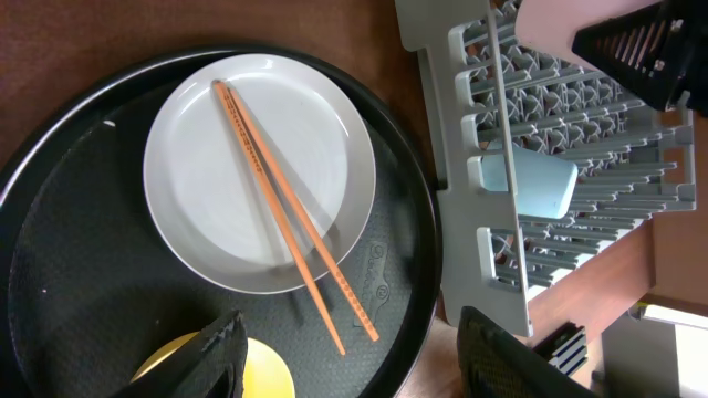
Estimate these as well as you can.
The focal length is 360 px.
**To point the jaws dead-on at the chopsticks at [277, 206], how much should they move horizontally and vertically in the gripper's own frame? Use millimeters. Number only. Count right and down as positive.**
(-62, 60)

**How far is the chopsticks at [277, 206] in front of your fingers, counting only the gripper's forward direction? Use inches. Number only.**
7.4

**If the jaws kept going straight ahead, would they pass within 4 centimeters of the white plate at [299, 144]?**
no

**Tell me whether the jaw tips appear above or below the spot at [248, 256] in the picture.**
below

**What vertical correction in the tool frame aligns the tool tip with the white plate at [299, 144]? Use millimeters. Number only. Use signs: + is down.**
21

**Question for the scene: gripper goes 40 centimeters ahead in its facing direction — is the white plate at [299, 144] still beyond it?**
no

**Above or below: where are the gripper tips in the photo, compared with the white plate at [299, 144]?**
below

